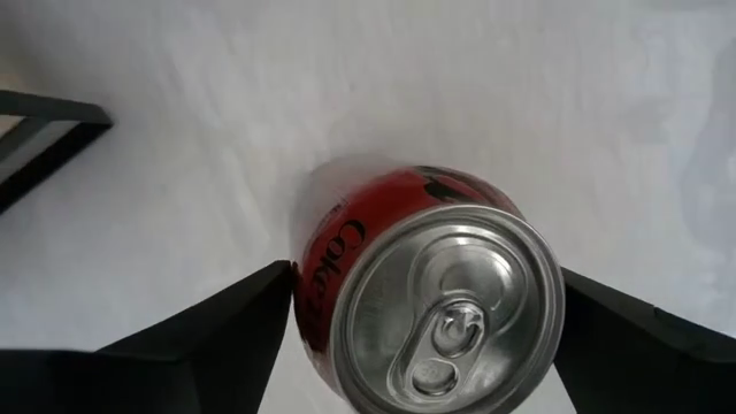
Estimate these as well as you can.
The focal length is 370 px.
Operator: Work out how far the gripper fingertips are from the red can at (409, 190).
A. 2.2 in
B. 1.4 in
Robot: B. 1.4 in
